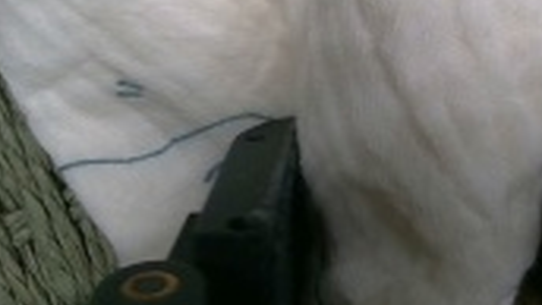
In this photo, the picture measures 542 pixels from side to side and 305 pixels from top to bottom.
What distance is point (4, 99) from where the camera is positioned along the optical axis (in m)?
0.11

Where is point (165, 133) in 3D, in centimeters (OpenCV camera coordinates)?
(-1.4, -0.3, 9.6)

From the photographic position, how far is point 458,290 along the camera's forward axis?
0.273ft

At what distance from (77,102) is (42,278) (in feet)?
0.12

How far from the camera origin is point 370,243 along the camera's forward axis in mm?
87

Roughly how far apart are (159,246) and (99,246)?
0.043ft

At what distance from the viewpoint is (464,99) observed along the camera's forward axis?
77mm

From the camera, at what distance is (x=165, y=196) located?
9.7 centimetres

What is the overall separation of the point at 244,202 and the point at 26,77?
4.1 centimetres

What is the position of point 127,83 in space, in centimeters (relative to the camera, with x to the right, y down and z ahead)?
(-1.9, -0.9, 9.4)

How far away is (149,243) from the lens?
0.317ft

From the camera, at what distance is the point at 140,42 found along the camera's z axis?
0.300ft

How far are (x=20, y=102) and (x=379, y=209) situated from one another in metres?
0.05

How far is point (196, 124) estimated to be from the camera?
0.315 feet

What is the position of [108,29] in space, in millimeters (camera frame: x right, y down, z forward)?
(-21, -16, 91)

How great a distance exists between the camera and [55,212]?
11.3 centimetres

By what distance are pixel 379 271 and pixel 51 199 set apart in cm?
5.4
